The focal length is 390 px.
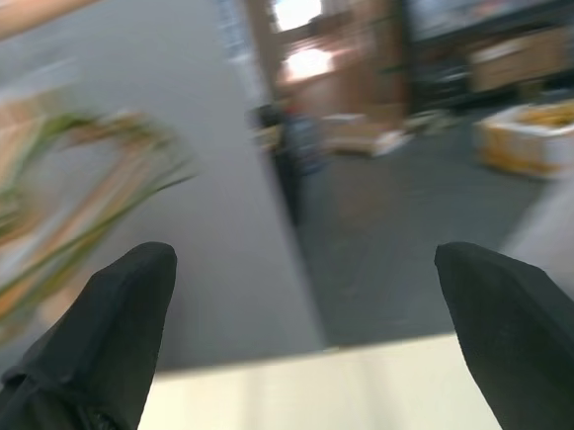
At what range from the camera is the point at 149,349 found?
0.251 feet

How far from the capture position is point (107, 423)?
2.46 inches

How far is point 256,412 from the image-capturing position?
0.29 metres

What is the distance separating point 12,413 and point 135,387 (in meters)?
0.02

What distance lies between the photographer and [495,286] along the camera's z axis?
0.08 m

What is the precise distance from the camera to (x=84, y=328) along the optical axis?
0.06m

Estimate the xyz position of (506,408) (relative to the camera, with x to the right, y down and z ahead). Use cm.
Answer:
(4.2, 3.7, 7.5)

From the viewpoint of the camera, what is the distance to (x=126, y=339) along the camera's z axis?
67 millimetres

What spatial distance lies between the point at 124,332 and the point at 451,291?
0.244 ft

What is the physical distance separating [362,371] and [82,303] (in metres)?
0.27

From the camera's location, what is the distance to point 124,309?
0.07m

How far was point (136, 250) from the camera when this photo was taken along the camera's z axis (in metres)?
0.09

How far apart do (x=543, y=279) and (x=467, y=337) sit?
0.85 inches

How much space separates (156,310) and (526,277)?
0.07 metres

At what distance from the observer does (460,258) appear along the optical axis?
0.09 meters

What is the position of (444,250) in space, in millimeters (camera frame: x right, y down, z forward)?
(40, 9, 100)

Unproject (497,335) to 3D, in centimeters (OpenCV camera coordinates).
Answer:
(4.1, 2.4, 7.7)
